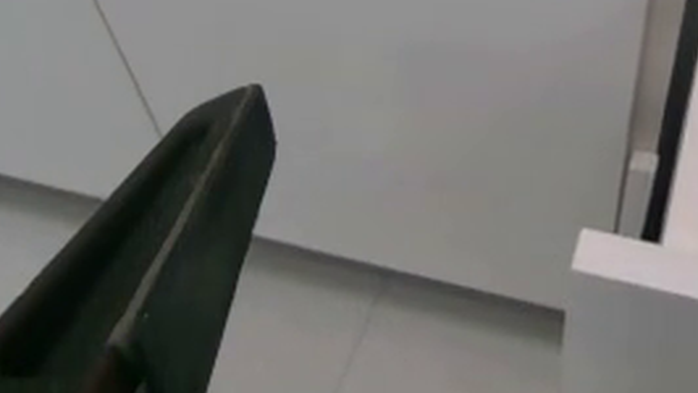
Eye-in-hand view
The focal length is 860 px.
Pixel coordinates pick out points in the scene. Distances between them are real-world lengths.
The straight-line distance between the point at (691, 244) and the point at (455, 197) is 324 mm.
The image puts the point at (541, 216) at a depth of 565 mm.
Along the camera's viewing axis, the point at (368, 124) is 557 mm out.
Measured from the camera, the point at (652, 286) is 257 mm away.
